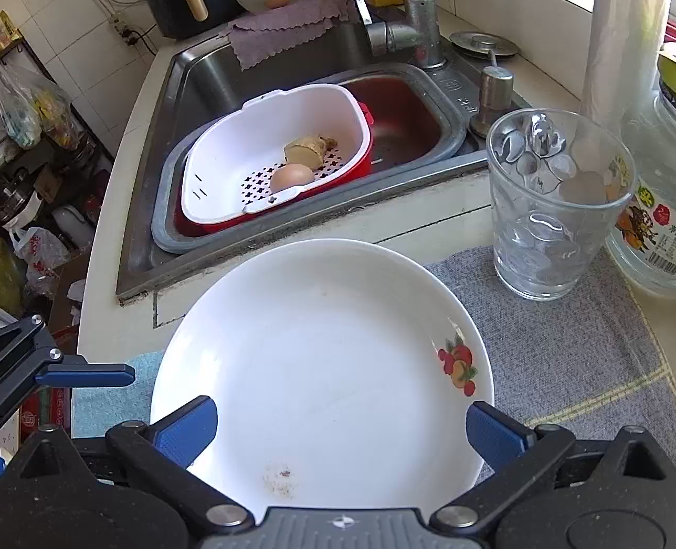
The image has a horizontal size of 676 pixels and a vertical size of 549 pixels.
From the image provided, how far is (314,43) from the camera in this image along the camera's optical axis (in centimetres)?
70.3

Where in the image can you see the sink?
[188,77]

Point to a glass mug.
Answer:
[556,204]

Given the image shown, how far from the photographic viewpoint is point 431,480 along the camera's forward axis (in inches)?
6.03

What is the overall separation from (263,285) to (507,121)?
0.167 meters

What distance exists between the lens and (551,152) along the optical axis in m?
0.199

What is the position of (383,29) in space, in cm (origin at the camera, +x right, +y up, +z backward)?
(5.0, 28.3, -38.1)

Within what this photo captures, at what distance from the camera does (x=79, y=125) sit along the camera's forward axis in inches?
54.55

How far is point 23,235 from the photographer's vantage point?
4.344ft

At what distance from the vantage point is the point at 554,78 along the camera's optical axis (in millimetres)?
355

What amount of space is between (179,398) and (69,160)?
1687mm

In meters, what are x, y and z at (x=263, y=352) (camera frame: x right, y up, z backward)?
(-0.044, -0.045, -0.223)

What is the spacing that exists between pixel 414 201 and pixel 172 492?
0.887ft

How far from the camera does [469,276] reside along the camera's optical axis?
0.799 feet

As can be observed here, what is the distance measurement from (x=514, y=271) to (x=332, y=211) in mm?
146

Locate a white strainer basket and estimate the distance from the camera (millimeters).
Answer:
(278, 151), 485 millimeters

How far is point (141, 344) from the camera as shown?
0.933 ft

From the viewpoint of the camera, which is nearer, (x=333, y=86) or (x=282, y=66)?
(x=333, y=86)

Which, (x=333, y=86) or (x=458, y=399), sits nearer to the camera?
(x=458, y=399)

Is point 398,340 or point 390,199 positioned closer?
point 398,340
